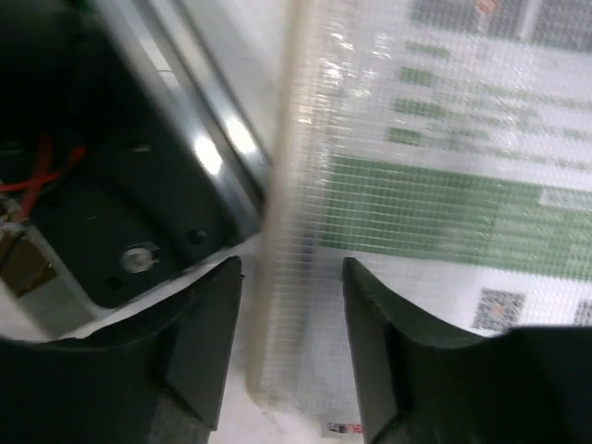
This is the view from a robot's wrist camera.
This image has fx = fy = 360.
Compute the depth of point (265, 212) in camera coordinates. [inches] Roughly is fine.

6

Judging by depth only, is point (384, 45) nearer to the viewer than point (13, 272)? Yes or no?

yes

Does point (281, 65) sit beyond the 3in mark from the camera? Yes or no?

yes

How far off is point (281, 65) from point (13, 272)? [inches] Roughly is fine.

6

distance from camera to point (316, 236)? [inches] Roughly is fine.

6

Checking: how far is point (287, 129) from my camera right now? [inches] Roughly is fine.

6

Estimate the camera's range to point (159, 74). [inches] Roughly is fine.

5

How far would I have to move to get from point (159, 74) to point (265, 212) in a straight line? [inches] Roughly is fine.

3

